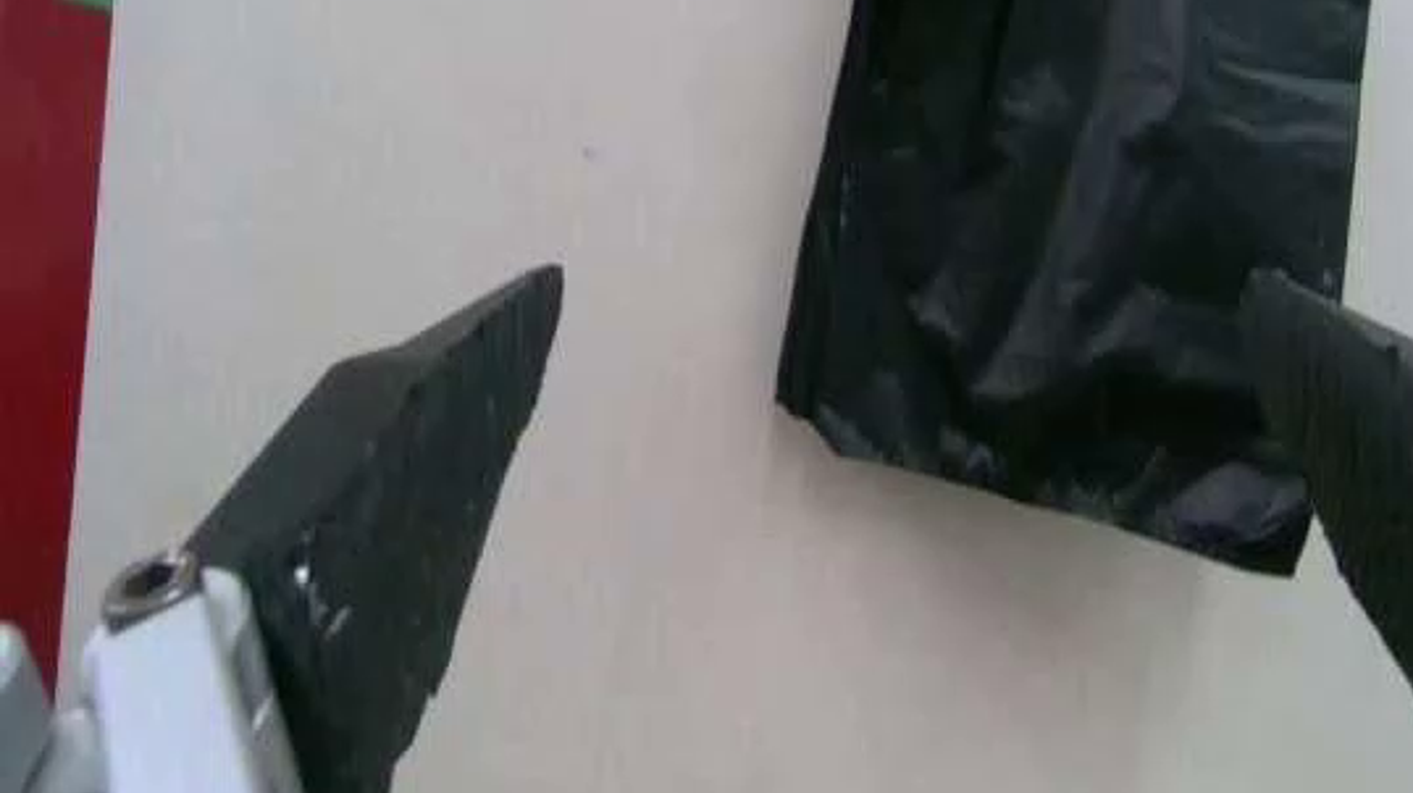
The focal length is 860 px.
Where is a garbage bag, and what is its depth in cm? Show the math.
Location: (1093, 119)
Edges: (848, 47), (1354, 138)
Size in the image = sqrt((1354 - 848)**2 + (138 - 47)**2) = 514 px
Real size ~ 27.4 cm
Distance = focal length * real size / size in the image = 860 * 27.4 / 514 = 45.8 cm
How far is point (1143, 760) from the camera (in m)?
0.608
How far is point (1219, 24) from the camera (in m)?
0.471
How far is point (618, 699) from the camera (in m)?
0.568
